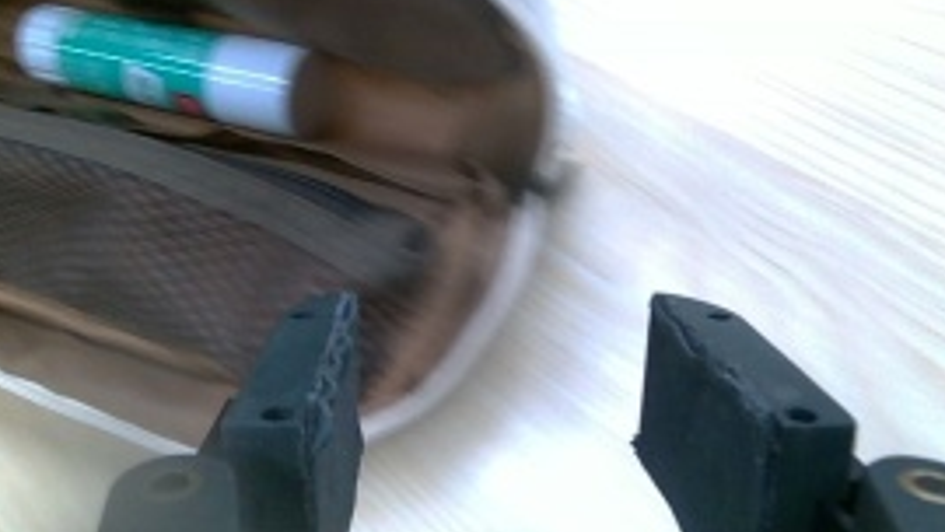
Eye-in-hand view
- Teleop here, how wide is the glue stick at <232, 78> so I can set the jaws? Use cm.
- I'd put it at 2 cm.
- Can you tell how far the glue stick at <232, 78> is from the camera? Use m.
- I'd estimate 0.21 m.
